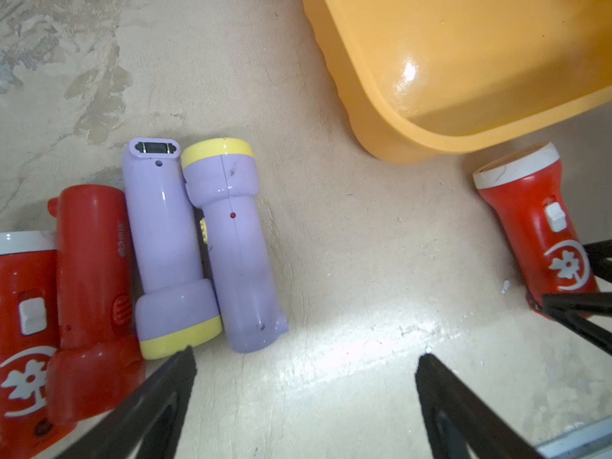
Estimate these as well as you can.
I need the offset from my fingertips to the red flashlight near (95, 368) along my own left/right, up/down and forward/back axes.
0.114 meters to the left, 0.040 meters down and 0.028 meters forward to get there.

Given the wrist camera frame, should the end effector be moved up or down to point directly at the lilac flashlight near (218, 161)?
Shift up.

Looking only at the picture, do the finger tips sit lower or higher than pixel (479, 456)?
In the picture, the finger tips appear higher than pixel (479, 456).

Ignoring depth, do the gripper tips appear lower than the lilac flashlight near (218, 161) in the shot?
Yes.

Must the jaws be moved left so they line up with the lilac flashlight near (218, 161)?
Yes

